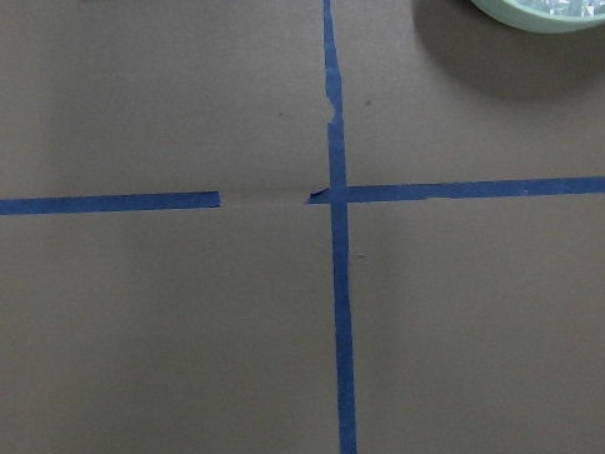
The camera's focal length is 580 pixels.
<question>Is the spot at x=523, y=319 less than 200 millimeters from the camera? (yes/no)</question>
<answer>no</answer>
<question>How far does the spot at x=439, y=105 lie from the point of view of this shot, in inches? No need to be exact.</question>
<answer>Around 14 inches.</answer>
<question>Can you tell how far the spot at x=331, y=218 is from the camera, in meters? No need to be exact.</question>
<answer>Its depth is about 0.35 meters.</answer>
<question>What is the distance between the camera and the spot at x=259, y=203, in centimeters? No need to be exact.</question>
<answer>Somewhere near 35 centimeters.</answer>
